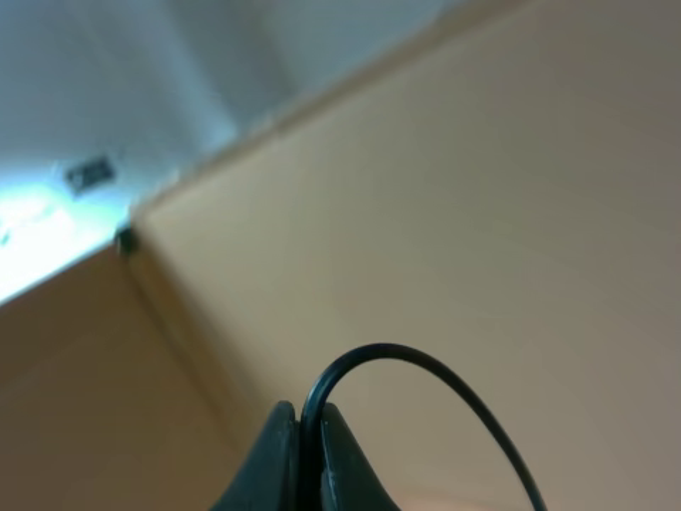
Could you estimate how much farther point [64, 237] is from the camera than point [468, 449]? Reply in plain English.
I'd say 39.4 inches.
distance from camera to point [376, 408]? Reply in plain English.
Around 34.3 inches.
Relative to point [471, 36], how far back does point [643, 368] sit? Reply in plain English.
It's 3.1 inches farther away.
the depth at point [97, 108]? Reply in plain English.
Approximately 63.0 inches.
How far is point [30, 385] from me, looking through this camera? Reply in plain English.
31.9 inches, roughly.
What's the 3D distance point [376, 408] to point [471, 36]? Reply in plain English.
They're about 25.5 inches apart.
